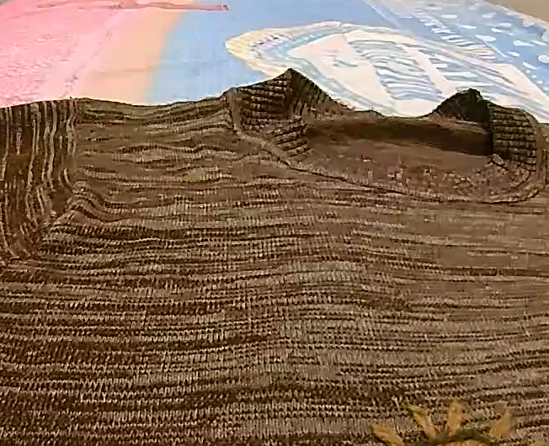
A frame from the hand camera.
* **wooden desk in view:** nope
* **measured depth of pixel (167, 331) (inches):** 5.3
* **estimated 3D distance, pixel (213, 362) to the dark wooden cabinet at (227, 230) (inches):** not found
